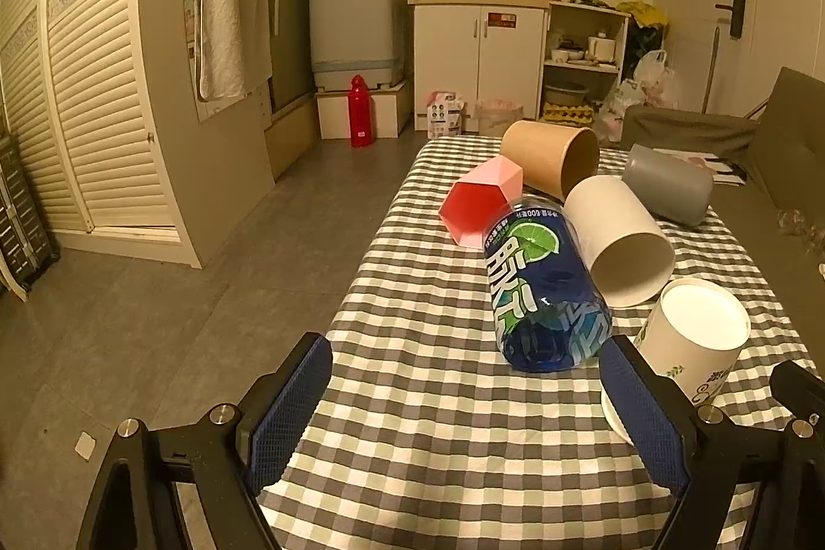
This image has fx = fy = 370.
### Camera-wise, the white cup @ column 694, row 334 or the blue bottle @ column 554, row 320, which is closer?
white cup

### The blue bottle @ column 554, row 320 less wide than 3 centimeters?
no

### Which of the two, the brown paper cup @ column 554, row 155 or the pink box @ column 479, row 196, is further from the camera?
brown paper cup

